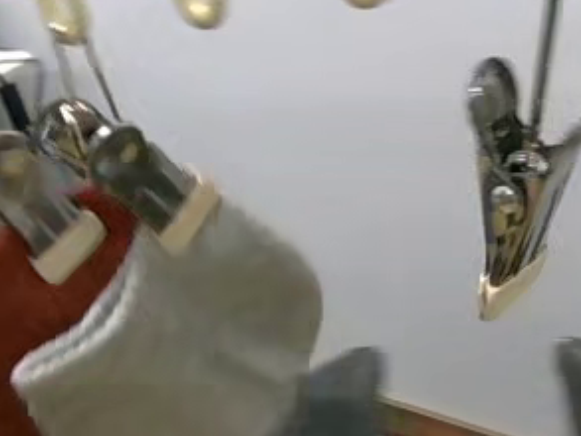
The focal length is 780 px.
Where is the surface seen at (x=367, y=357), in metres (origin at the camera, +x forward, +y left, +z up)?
(0.104, -0.010, -0.019)

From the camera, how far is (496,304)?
0.187 m

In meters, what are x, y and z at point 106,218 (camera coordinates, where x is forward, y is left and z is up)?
(0.230, 0.051, -0.001)

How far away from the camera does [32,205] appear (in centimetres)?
20.5

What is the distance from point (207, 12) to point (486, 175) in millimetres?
68

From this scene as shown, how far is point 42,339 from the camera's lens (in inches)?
9.24

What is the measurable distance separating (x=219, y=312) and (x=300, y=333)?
3.7 cm

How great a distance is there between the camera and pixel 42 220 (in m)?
0.210

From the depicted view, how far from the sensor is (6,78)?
1.115 metres

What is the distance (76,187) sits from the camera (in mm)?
216

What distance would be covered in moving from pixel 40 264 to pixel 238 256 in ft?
0.178

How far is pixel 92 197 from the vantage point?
224mm

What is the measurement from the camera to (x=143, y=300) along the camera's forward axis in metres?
0.219

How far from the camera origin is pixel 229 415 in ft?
0.832

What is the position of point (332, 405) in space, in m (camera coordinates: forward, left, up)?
(0.084, -0.005, -0.021)

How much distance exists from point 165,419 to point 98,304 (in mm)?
45
